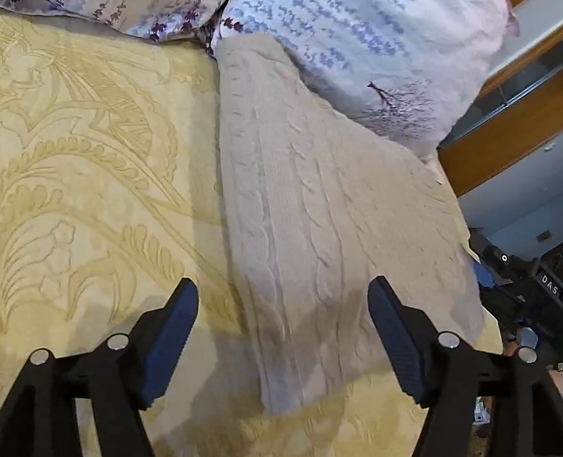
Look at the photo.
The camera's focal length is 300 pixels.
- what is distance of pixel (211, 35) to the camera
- Somewhere near 219 millimetres.
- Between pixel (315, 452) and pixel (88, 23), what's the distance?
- Roughly 336 millimetres in a straight line.
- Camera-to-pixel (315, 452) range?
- Roughly 135 millimetres from the viewpoint.
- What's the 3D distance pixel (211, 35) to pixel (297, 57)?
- Best guess: 82 millimetres.
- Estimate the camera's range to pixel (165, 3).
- The depth is 164 millimetres.
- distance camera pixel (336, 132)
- Pixel (336, 132) sits about 225 millimetres away.
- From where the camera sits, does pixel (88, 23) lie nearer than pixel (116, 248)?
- No.
